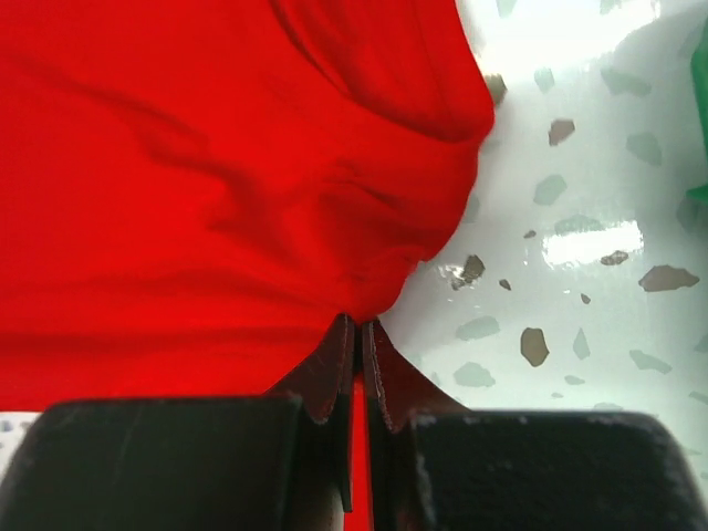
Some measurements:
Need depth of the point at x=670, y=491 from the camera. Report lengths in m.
0.030 meters.

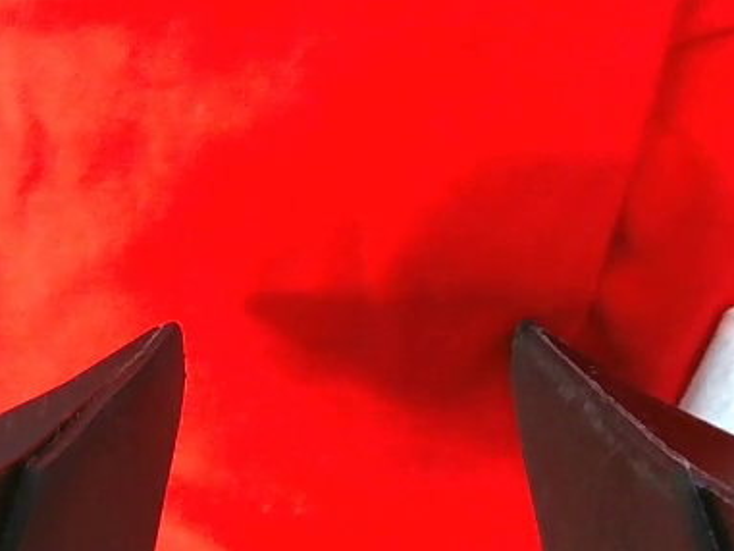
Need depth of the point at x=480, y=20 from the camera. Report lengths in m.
0.126 meters.

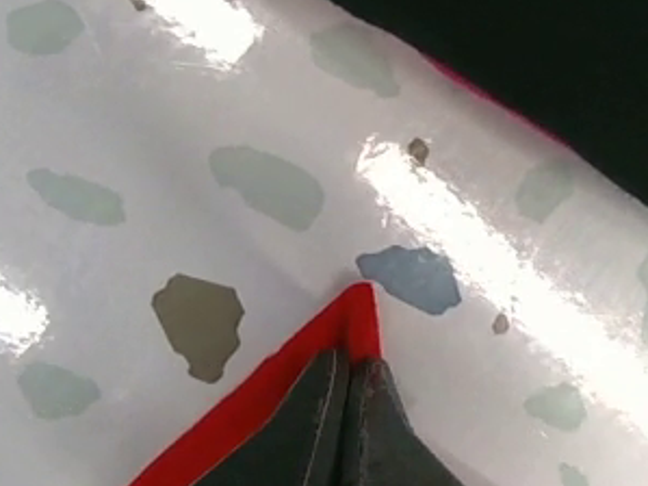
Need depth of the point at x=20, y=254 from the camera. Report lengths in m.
0.148 meters.

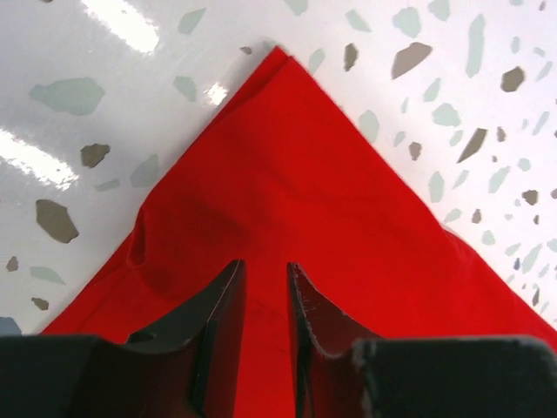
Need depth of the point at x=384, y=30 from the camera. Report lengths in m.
0.168 meters.

